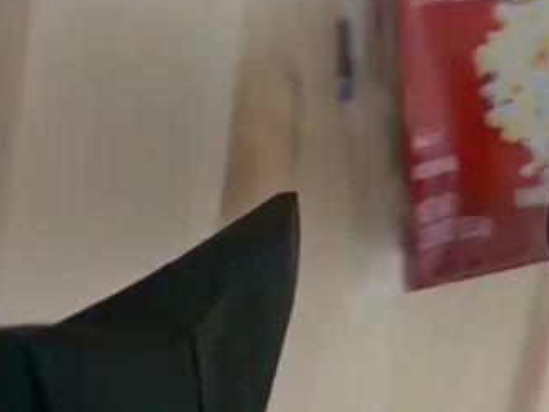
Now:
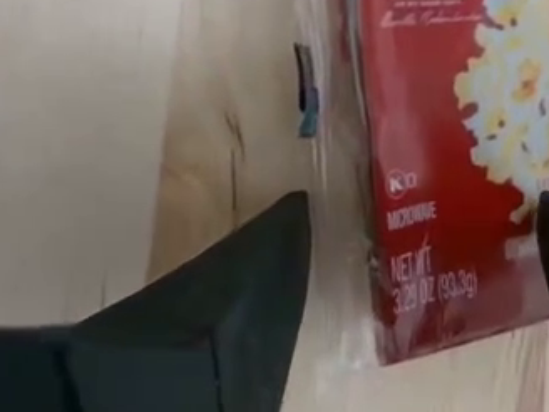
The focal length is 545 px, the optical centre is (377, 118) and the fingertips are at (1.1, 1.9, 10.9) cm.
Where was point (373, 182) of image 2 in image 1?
[404, 138]
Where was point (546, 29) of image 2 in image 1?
out of view
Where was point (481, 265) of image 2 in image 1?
[495, 211]
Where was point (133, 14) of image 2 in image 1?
out of view
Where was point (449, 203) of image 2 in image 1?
[468, 157]
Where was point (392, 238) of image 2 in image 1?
[417, 187]
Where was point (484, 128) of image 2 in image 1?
[501, 93]
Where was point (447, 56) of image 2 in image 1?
[470, 30]
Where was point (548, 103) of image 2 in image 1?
out of view
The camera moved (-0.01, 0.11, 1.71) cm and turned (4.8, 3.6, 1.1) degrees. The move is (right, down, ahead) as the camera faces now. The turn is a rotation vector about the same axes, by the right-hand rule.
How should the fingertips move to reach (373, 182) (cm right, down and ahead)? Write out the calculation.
Match in image 1: (404, 138)
Lens distortion: small
Corrected for the turn = (404, 138) rotated by (-4.8, -3.6, -1.1) degrees = (371, 184)
Disparity in x = 371 - 373 = -2 px, too small to triangulate
Depth by eye: about 9.5 cm
Right of the camera = (x - centre x) * depth / focal length = (373 - 377) * 9.5 / 545 = -0.1 cm
Down from the camera = (y - centre y) * depth / focal length = (182 - 118) * 9.5 / 545 = 1.1 cm
From the fingertips = (right, down, depth) - fingertips = (-0.1, 1.1, 9.5) - (1.1, 1.9, 10.9) = (-1.2, -0.8, -1.4) cm
Between the fingers? maybe
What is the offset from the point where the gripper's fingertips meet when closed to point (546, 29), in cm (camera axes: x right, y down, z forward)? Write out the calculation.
Match in image 1: out of view, so can't triangulate
Depth by eye: about 10.7 cm
Right of the camera = (x - centre x) * depth / focal length = (546 - 377) * 10.7 / 545 = 3.3 cm
Down from the camera = (y - centre y) * depth / focal length = (29 - 118) * 10.7 / 545 = -1.7 cm
From the fingertips = (right, down, depth) - fingertips = (3.3, -1.7, 10.7) - (1.1, 1.9, 10.9) = (2.2, -3.6, -0.2) cm
Between the fingers? no
